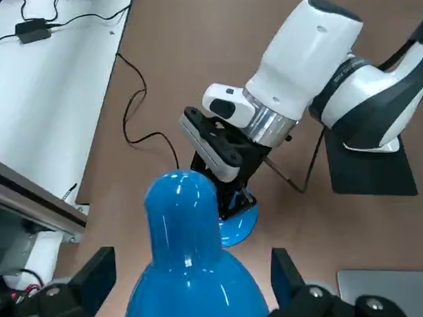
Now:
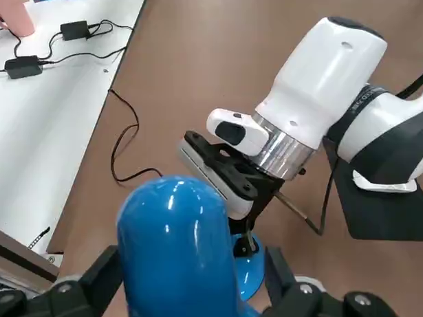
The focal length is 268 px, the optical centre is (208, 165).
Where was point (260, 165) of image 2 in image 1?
[248, 136]
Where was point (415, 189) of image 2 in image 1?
[397, 149]
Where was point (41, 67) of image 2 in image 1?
[49, 30]
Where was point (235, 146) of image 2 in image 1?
[227, 120]
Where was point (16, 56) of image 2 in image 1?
[24, 19]
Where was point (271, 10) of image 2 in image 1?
out of view
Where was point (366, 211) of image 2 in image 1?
[350, 169]
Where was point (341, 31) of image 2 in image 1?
[318, 15]
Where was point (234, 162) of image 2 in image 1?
[226, 134]
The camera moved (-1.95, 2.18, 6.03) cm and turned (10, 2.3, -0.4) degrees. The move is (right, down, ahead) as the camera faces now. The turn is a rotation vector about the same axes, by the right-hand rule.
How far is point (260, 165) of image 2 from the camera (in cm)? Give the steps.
Match in image 1: (248, 136)
Lens distortion: small
Without the rotation = (248, 136) rotated by (-10, -2.3, 0.4) degrees = (237, 183)
Shift in x = 237 − 260 = -23 px
Pixels from centre = 237 − 208 = 29 px
Depth = (focal length × move right − pixels from centre × move ahead) / shift = (268 × (-1.95) − 29 × 6.03) / (-23) = (-522.6 − 174.87) / (-23) = -697.47 / (-23) = 30.3 cm
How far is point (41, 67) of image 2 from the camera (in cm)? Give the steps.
Match in image 1: (49, 30)
Lens distortion: small
Without the rotation = (49, 30) rotated by (-10, -2.3, 0.4) degrees = (47, 81)
Shift in y = 81 − 67 = 14 px
Pixels from centre = 81 − 165 = -84 px
Depth = (focal length × move down − pixels from centre × move ahead) / shift = (268 × 2.18 − (-84) × 6.03) / 14 = (584.24 − (-506.52)) / 14 = 1090.76 / 14 = 77.9 cm
